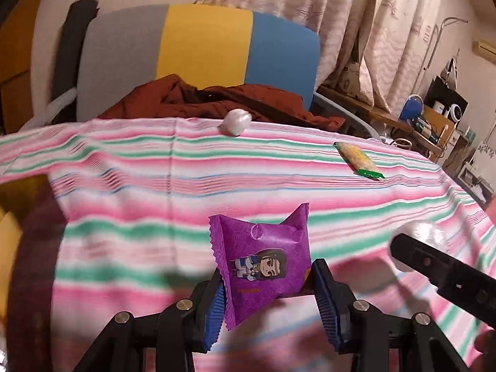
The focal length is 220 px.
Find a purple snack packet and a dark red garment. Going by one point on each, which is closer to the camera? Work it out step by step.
Purple snack packet: at (264, 262), depth ~ 9.5 cm
Dark red garment: at (166, 97), depth ~ 44.4 cm
Depths: 9.5 < 44.4
Closer to the camera: purple snack packet
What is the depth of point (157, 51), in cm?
59.3
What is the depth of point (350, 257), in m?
0.196
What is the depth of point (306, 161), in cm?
33.2
